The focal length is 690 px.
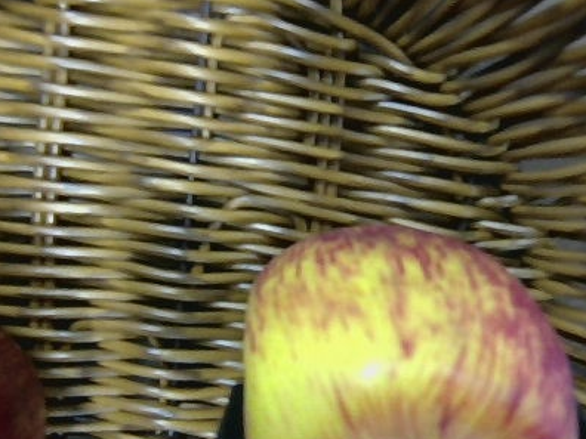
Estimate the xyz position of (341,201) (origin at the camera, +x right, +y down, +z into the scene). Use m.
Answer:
(0.012, -0.004, 0.165)

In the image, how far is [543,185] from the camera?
0.524 ft

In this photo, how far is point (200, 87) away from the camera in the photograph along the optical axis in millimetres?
157

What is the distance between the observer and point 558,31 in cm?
13.3

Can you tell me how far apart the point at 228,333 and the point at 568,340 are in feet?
0.28

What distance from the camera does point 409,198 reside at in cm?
16.6

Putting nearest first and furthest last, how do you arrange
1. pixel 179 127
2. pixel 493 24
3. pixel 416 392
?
pixel 416 392
pixel 493 24
pixel 179 127

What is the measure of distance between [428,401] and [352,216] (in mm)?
67

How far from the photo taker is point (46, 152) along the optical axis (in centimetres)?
15.9

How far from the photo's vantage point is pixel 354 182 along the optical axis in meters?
0.16

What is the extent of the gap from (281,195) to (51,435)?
84 millimetres

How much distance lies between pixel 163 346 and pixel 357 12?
0.306 ft

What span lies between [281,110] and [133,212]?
42 mm

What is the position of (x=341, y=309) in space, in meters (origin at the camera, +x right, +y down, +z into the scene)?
(0.008, 0.015, 0.112)

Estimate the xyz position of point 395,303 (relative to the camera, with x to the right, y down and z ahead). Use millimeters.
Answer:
(17, 14, 112)

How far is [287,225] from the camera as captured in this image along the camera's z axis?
0.17 metres

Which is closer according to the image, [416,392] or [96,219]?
[416,392]

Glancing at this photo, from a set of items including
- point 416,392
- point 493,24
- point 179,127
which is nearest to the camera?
point 416,392

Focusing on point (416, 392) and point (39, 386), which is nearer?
point (416, 392)

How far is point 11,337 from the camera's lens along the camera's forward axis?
0.16 meters

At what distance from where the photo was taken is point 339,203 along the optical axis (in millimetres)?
165

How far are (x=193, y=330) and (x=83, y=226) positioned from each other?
0.04 meters

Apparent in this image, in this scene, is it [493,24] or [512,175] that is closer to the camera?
[493,24]
